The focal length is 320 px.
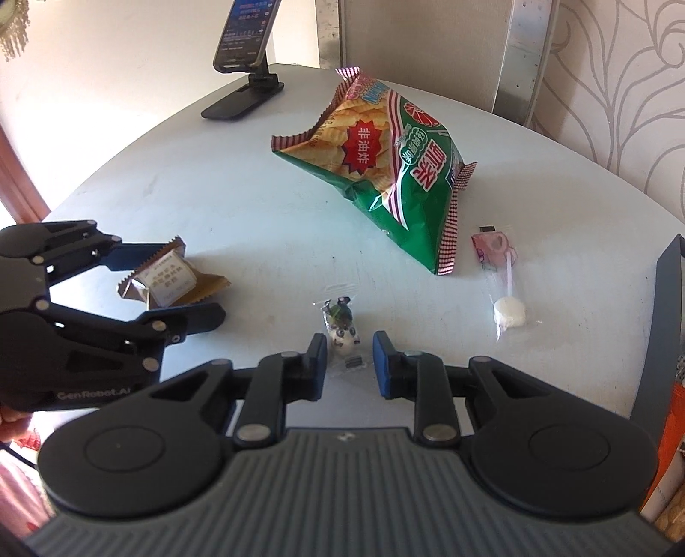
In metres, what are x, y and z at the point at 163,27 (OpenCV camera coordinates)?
(-0.337, -0.430, 0.384)

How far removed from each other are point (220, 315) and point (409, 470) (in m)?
0.151

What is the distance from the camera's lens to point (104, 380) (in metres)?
0.090

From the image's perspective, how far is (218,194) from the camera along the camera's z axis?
254mm

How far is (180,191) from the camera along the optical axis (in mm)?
261

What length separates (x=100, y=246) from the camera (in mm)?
150

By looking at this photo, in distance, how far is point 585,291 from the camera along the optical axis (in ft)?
0.604

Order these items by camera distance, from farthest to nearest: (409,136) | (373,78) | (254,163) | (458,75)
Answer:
(458,75)
(254,163)
(373,78)
(409,136)

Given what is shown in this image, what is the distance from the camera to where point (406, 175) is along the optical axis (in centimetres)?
17.2

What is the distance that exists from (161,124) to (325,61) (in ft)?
1.051

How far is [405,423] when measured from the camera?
0.144m

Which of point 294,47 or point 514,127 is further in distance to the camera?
point 294,47

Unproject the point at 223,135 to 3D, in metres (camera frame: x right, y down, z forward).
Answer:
(-0.139, -0.143, 0.318)

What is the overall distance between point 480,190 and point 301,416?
0.724 ft

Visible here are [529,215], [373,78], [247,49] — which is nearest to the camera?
[373,78]

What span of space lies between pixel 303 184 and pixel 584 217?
255 mm

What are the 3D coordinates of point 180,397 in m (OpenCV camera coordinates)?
(-0.043, 0.035, 0.068)

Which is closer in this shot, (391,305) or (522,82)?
(391,305)

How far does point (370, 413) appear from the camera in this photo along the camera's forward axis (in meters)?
0.148

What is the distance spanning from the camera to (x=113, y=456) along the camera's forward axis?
3.8 centimetres

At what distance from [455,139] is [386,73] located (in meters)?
0.262

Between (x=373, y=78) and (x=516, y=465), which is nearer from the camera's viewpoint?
(x=516, y=465)

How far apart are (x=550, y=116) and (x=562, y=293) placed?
1.183ft
